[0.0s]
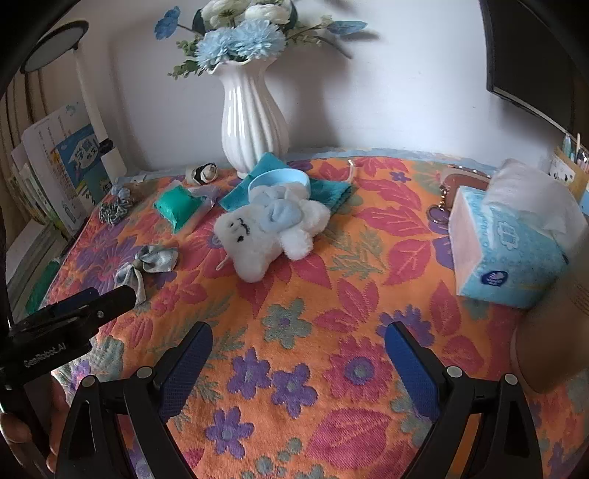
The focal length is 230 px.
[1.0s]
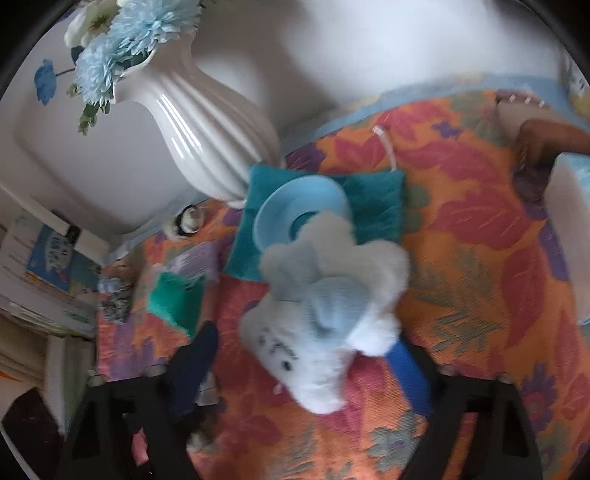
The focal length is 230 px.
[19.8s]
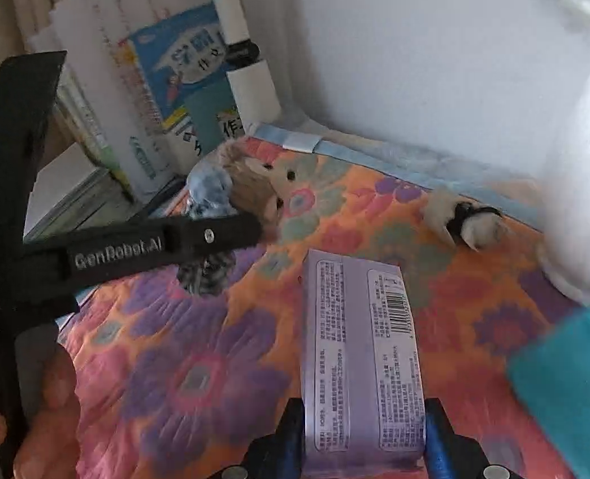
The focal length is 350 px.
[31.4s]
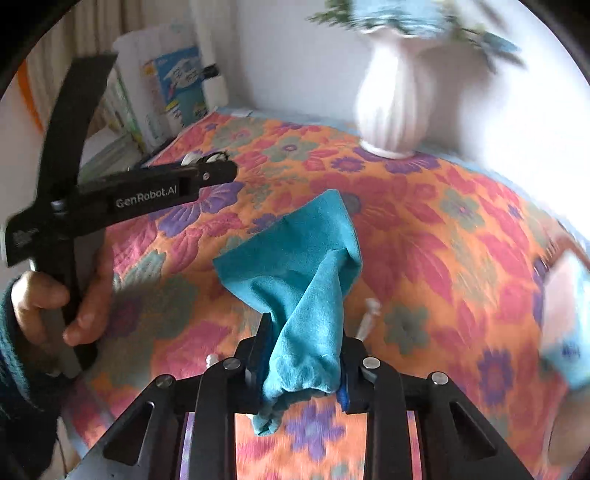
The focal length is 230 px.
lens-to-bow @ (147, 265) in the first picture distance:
19.0cm
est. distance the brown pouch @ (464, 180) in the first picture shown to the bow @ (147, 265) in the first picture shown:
33.9cm
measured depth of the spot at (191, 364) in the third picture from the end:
7.8cm
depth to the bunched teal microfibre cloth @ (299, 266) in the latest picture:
12.6cm
